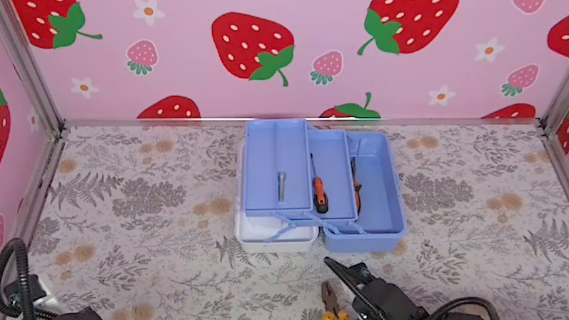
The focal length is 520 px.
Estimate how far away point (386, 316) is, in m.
0.657
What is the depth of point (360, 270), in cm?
79.3
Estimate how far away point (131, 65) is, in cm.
116.2
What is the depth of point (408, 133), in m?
1.220
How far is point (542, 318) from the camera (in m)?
0.935
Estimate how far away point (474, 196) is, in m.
1.111
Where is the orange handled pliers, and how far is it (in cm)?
(358, 187), 110.8 cm
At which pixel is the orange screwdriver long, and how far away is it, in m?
(320, 192), 0.999 m
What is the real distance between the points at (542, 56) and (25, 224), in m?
1.175
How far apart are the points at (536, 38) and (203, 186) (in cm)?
77.8
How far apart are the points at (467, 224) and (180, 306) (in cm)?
59.2
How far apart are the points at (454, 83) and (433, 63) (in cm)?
9.0
